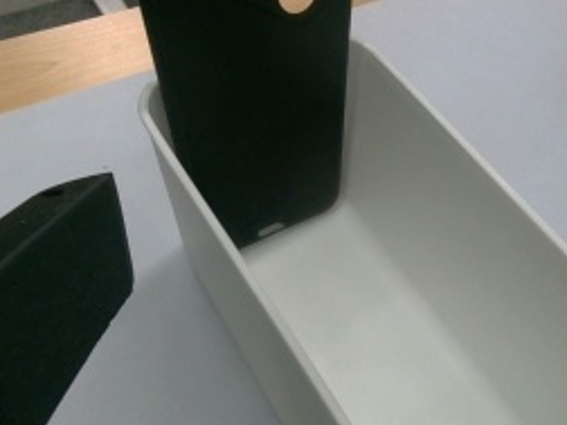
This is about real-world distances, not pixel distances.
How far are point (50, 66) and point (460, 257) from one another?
1.023 ft

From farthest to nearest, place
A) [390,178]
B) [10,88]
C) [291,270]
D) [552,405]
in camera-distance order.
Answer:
[10,88] → [291,270] → [390,178] → [552,405]

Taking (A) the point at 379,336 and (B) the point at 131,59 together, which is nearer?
(A) the point at 379,336

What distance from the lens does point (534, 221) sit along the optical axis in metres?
0.153

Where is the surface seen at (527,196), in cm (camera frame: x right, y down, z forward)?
(14.9, -1.0, 28.3)

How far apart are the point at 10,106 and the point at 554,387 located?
13.81 inches

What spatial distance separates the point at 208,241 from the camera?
0.164 meters

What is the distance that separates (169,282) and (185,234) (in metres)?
0.034

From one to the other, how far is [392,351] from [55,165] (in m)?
0.204

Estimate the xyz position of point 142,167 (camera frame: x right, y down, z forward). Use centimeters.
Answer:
(-7.7, -2.5, 28.3)

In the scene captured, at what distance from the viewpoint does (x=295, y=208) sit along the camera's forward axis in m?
0.250

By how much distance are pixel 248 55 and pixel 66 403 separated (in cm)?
15.7

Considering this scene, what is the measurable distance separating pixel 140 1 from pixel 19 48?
26.1 centimetres

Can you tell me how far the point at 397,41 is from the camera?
366mm

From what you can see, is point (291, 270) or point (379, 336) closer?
point (379, 336)

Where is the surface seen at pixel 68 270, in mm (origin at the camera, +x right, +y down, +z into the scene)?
(-32, 9, 76)

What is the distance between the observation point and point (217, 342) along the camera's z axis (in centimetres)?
22.2

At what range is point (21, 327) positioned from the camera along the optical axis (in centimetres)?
6.6

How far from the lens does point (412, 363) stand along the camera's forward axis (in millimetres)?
216

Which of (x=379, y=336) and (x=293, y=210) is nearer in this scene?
(x=379, y=336)

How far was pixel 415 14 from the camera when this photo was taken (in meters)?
0.389

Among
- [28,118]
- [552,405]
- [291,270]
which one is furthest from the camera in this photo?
[28,118]

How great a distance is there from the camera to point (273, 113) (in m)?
0.207
